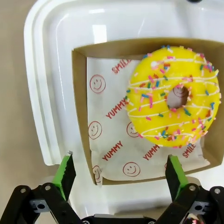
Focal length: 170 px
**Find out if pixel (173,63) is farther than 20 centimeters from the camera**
Nope

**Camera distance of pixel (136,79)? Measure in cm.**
The camera is 13.8 centimeters from pixel (136,79).

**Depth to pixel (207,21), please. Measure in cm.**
The depth is 14.8 centimeters.

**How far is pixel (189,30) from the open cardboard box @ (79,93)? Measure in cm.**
Around 13.1 centimeters, point to point.

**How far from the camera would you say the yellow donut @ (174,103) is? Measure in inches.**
It's about 6.5 inches away.

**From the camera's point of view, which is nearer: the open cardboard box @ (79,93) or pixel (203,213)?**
It looks like pixel (203,213) is nearer.

